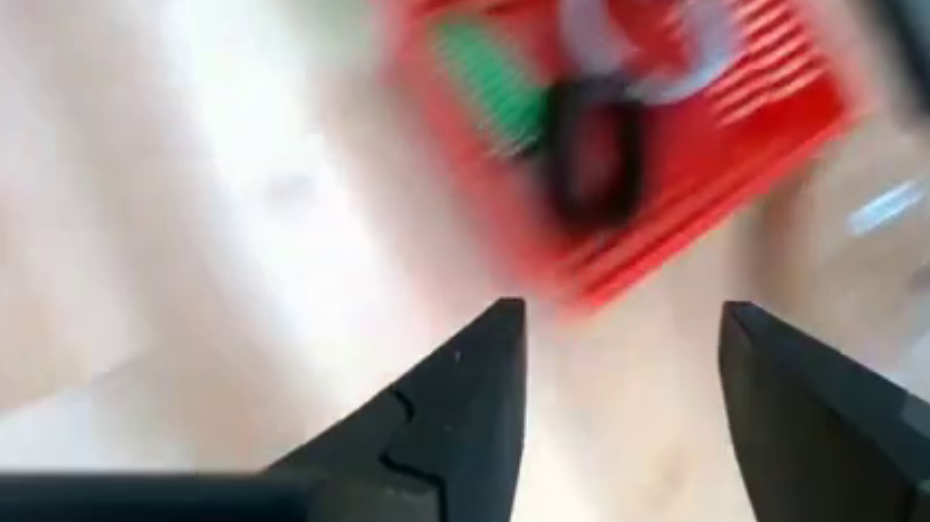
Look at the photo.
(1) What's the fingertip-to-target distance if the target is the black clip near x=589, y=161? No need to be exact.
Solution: 129 millimeters
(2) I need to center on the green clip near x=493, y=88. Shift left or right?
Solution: Left
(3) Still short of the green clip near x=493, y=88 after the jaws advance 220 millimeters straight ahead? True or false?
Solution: False
